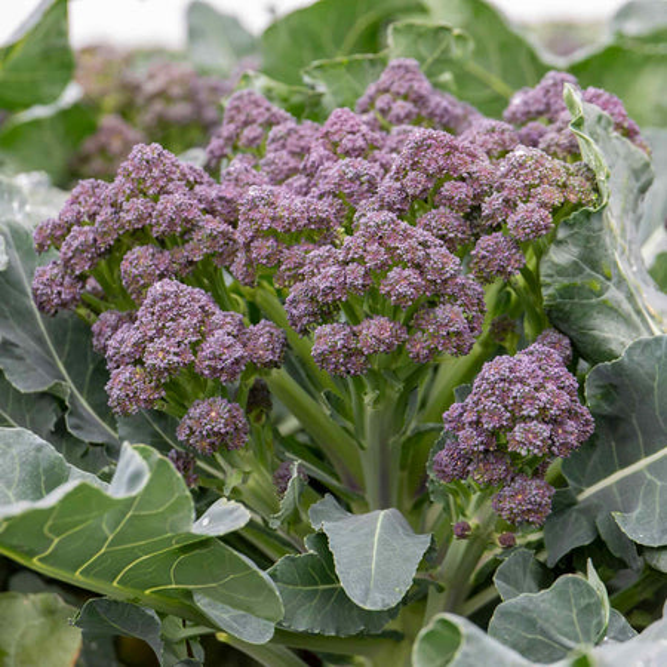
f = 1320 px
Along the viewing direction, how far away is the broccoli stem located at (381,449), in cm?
45.4
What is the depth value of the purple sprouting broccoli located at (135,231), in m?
0.450
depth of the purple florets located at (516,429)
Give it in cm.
39.5
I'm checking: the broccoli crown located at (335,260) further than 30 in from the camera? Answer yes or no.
no
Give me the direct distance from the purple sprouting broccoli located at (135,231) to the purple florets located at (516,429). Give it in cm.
14.9
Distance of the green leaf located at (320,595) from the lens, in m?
0.421
